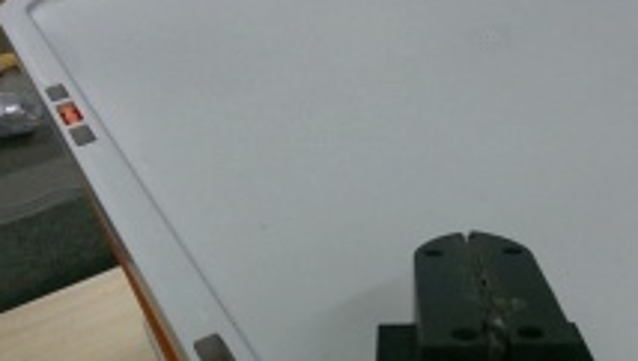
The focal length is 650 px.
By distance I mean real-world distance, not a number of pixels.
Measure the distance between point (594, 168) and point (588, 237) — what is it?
29 millimetres

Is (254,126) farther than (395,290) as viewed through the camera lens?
Yes

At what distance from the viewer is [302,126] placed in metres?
0.17

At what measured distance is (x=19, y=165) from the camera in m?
1.75

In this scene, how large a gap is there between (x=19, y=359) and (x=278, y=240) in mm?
271

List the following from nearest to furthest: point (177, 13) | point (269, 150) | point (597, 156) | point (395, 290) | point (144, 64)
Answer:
point (395, 290)
point (597, 156)
point (269, 150)
point (144, 64)
point (177, 13)

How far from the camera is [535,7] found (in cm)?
21.3

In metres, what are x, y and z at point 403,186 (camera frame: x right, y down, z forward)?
(0.018, 0.001, 0.135)

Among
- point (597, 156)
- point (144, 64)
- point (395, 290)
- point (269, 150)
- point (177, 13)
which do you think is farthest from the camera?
point (177, 13)

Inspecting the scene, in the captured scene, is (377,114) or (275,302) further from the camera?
(377,114)

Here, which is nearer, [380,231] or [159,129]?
[380,231]

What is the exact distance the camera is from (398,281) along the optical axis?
0.338ft

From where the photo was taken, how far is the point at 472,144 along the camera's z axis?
0.15 m

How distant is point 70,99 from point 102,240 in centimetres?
133.8

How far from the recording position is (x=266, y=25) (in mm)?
217

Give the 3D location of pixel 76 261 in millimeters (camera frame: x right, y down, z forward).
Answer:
(-495, 171, 1410)

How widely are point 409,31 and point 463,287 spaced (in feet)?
0.45

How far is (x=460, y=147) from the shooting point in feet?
0.49

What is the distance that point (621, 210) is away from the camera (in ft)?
0.38

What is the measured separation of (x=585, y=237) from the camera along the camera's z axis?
10.9 centimetres

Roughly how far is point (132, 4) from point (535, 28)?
137 mm

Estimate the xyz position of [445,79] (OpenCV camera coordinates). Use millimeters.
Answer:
(36, -28, 180)

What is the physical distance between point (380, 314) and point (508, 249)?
22 millimetres
